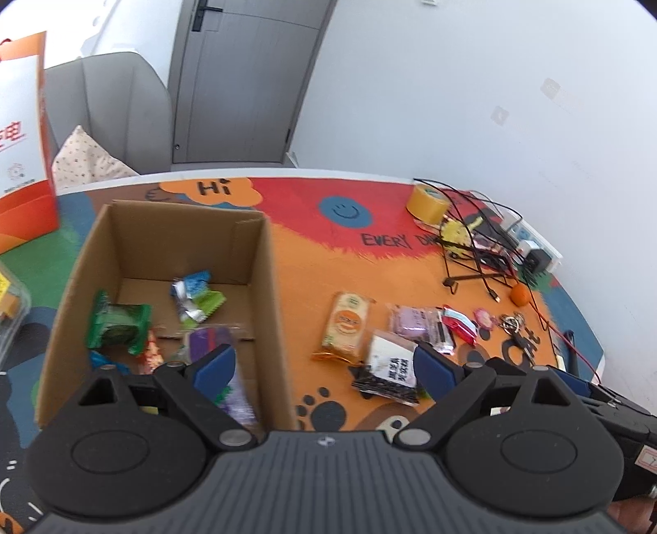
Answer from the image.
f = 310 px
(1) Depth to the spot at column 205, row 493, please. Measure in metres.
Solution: 0.041 metres
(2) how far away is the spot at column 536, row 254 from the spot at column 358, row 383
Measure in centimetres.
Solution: 52.9 centimetres
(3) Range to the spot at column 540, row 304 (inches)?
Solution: 20.5 inches
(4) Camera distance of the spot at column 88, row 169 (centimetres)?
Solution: 57.9 centimetres
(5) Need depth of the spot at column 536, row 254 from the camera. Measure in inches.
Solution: 21.6 inches
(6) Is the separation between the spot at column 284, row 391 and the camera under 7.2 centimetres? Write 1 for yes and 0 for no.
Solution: 0
